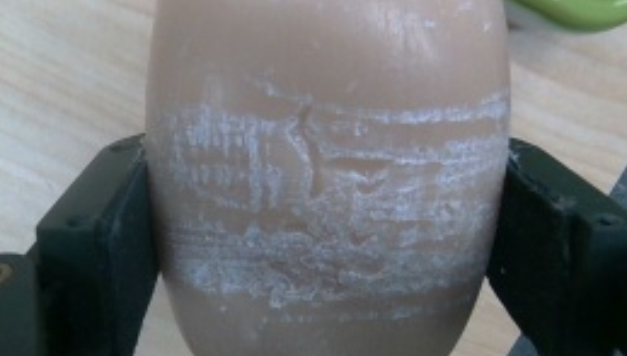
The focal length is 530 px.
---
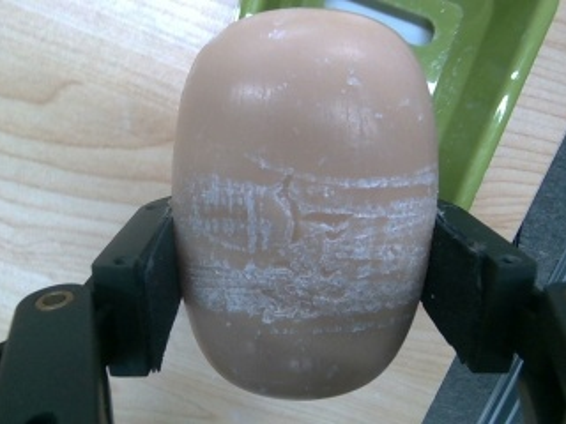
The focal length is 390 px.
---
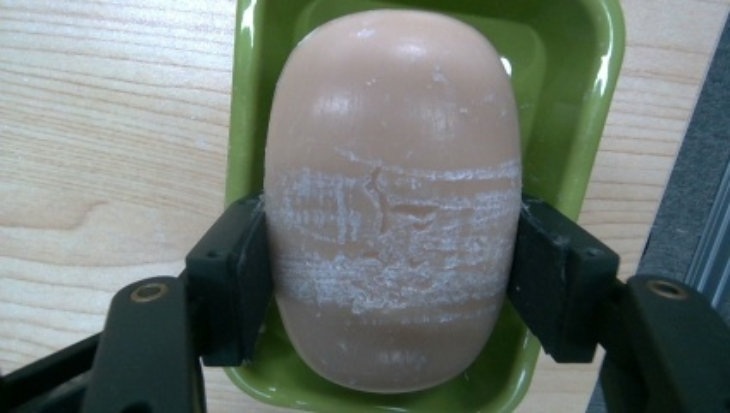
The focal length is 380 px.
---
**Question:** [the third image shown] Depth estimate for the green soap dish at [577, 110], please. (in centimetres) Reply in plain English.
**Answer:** Roughly 10 centimetres.

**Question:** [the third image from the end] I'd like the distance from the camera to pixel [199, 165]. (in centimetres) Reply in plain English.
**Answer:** About 8 centimetres.

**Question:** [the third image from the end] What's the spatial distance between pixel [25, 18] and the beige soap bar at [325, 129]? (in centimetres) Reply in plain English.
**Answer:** roughly 12 centimetres

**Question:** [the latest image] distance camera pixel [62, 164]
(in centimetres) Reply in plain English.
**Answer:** The camera is 13 centimetres from pixel [62, 164].

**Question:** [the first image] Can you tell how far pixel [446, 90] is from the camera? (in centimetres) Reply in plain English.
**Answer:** 7 centimetres.

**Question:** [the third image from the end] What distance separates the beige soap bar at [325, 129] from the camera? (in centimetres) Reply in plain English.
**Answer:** 7 centimetres or so.

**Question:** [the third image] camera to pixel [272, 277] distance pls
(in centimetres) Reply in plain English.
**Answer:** Estimated at 9 centimetres.

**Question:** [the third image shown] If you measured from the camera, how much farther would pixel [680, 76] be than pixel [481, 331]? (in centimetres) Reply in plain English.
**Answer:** Something like 4 centimetres.

